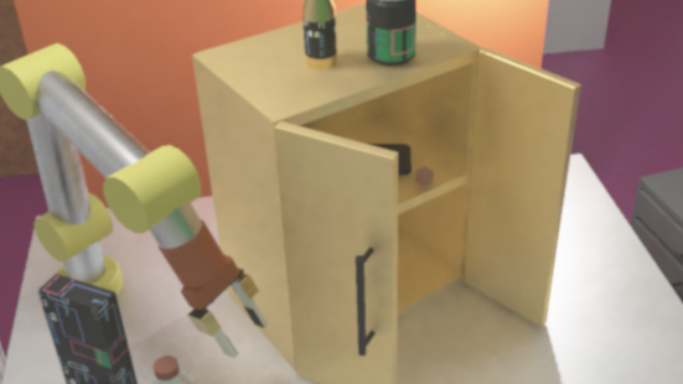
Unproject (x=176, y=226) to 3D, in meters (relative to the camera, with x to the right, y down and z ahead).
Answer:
(-0.198, 0.041, 1.078)

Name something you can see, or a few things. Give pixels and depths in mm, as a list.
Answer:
- jar (391, 19): 1106 mm

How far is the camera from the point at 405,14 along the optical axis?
43.60 inches

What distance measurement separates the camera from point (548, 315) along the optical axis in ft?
4.490

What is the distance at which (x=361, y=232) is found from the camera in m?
1.065

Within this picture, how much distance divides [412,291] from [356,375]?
8.73 inches

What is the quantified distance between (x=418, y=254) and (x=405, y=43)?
456 millimetres

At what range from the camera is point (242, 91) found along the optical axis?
1.109 m

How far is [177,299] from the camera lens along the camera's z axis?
1.435 meters

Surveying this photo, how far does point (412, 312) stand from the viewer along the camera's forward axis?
1.387 metres

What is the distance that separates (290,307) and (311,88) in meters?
0.308

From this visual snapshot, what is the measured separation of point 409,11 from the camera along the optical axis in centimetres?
110.9

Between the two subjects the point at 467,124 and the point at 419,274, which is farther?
the point at 419,274

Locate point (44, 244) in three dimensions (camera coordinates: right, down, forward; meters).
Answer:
(-0.452, 0.080, 1.385)

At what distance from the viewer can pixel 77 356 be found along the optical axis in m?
1.231

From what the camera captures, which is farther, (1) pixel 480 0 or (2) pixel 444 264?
(1) pixel 480 0

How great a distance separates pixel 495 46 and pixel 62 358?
1.109m
